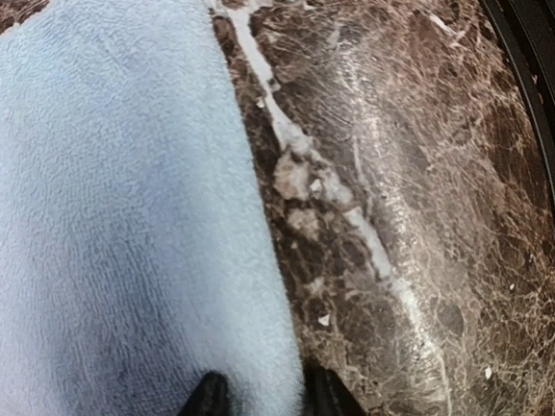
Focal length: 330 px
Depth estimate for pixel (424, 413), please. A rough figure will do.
~4 in

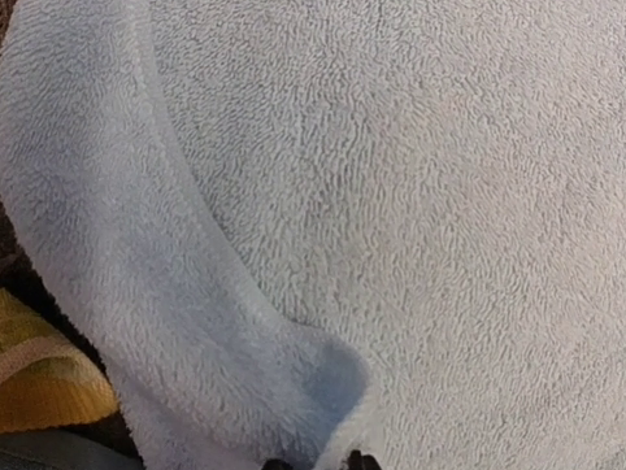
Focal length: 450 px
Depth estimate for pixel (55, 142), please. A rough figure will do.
~4 in

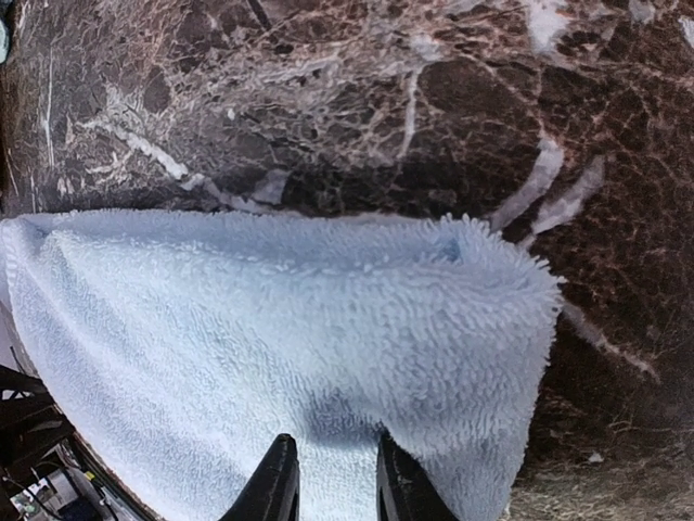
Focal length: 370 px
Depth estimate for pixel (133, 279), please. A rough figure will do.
~4 in

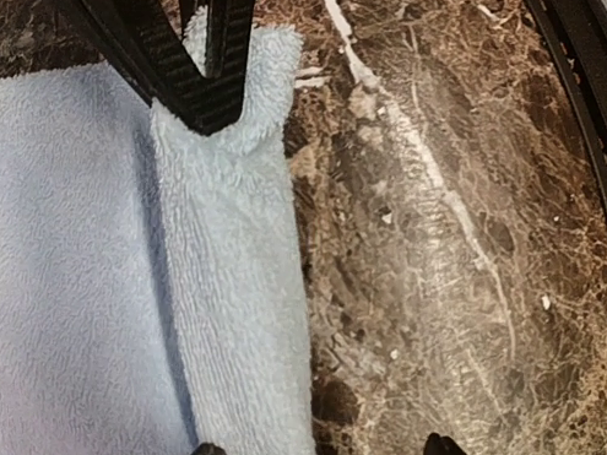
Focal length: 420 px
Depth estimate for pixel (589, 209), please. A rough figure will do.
~6 in

